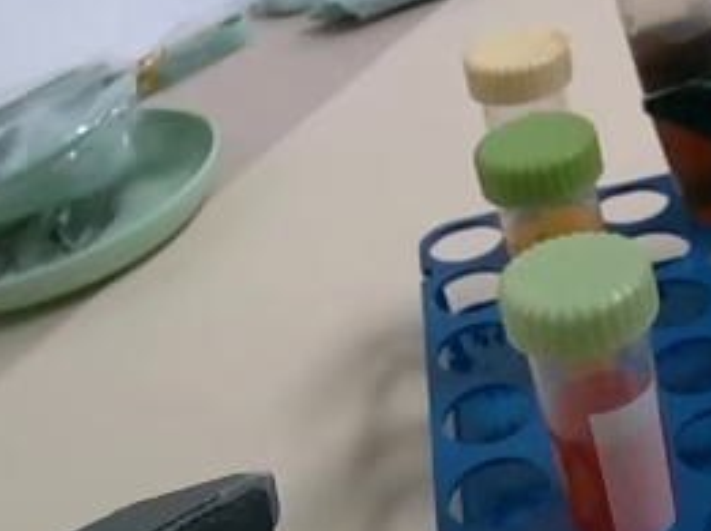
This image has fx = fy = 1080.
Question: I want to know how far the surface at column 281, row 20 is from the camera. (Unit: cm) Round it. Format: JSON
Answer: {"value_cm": 85}

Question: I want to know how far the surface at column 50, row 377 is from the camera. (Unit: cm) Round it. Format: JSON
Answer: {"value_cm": 49}

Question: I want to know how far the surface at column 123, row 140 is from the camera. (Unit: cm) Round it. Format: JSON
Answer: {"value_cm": 59}

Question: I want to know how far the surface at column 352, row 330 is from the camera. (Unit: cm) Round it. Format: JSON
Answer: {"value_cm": 45}

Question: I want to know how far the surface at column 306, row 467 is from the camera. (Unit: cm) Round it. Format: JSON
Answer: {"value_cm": 38}

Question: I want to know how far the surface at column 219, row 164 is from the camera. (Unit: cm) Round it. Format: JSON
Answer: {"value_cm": 65}

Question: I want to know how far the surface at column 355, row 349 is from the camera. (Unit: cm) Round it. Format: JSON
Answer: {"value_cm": 44}

